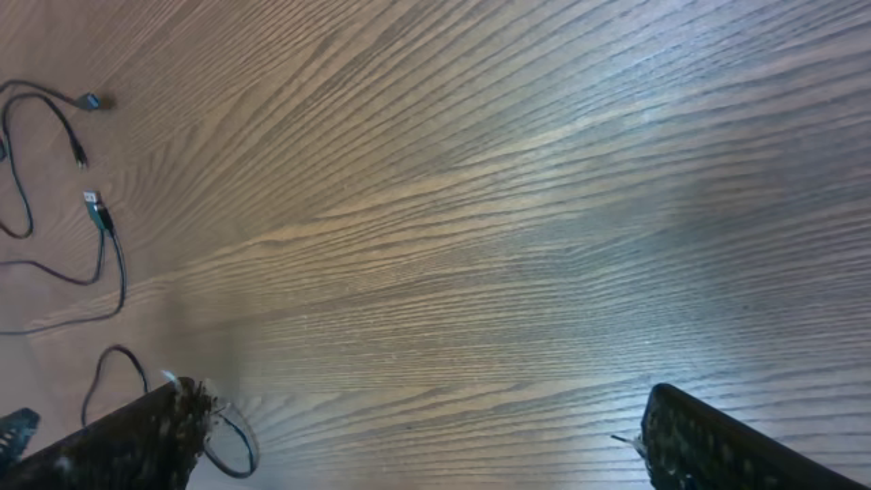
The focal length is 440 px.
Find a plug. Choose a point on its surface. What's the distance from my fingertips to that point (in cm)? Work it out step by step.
Where the fingertips would meet: pixel (430, 405), depth: about 9.5 cm
Plug: pixel (98, 213), depth: about 53.1 cm
Ahead = object depth - fingertip depth = 53.1 - 9.5 = 43.6 cm
Right of the fingertips: about -40.4 cm
Down from the fingertips: about -7.1 cm
Distance = sqrt(ahead^2 + right^2 + down^2) = sqrt(43.6^2 + (-40.4)^2 + (-7.1)^2) = 59.9 cm
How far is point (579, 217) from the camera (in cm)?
27.0
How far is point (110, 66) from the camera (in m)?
0.456
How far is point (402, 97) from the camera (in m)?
0.306
